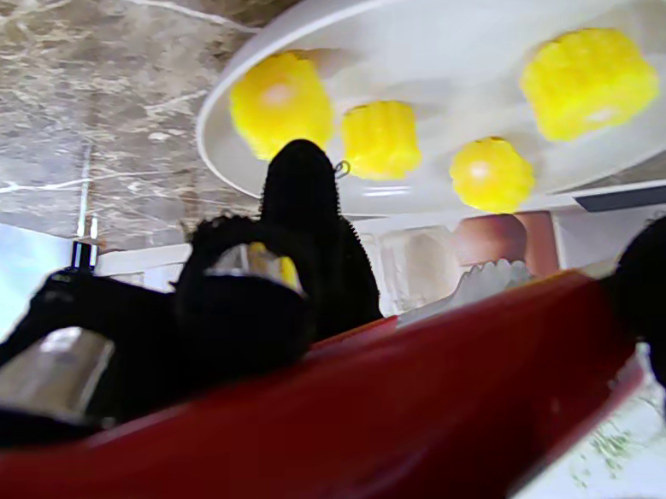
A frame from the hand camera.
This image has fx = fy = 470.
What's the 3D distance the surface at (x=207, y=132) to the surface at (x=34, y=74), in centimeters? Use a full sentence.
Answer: The distance separating the surface at (x=207, y=132) and the surface at (x=34, y=74) is roughly 9.8 centimeters.
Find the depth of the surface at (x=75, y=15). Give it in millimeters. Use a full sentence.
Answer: The surface at (x=75, y=15) sits 192 millimeters from the camera.
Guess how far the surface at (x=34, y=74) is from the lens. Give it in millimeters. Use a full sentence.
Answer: The depth of the surface at (x=34, y=74) is 230 millimeters.
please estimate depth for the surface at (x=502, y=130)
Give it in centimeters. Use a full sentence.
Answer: In camera coordinates, the surface at (x=502, y=130) has a depth of 30.2 centimeters.
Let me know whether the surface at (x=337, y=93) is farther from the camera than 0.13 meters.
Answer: yes
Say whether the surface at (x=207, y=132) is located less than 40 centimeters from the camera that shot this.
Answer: yes
